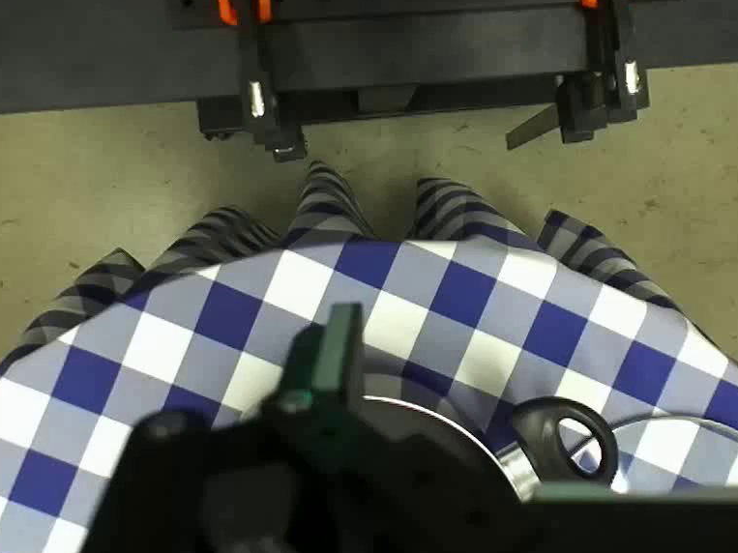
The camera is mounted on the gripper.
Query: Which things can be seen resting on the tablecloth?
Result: Cookware with a black handle and a clear glass piece
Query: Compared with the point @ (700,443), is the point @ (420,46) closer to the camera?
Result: yep
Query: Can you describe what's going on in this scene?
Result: The camera looks down on a round table covered with a blue and white checkered cloth, with dark gripper parts in the foreground. Partly hidden cookware with a black handle and a clear glass piece sit on the cloth. Beyond the table are a plain floor and a dark frame with black and orange fittings.
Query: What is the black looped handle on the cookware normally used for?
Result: It is used for holding and lifting the cookware without touching the hot metal.
